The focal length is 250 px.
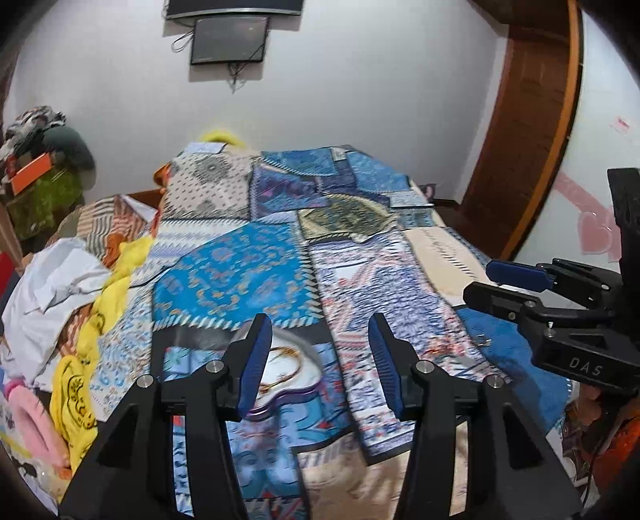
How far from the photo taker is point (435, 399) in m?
0.060

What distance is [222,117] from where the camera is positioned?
45.41 inches

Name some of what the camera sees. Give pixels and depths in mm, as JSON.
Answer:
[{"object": "blue cloth", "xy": [503, 352], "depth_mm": 220}, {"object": "heart-shaped purple tin", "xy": [286, 382], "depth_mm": 202}]

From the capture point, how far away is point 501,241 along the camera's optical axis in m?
1.610

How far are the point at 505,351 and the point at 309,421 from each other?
0.240 meters

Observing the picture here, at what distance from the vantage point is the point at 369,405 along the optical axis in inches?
7.20

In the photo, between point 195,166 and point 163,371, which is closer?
point 163,371

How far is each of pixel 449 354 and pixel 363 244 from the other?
0.781 ft

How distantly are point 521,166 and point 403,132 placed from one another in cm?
99.9

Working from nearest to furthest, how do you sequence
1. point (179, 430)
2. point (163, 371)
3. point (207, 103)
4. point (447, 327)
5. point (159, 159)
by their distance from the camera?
point (179, 430), point (163, 371), point (447, 327), point (207, 103), point (159, 159)

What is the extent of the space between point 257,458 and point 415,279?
0.925 feet

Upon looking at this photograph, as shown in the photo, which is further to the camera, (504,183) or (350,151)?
(504,183)

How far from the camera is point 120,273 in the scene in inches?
14.14

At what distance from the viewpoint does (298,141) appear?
55.21 inches

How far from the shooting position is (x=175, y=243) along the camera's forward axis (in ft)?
1.546

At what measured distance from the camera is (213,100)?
1064mm

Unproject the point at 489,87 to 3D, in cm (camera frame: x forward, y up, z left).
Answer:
(137.2, 149.5, -147.1)

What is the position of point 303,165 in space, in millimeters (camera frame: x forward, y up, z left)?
(775, 307, 60)
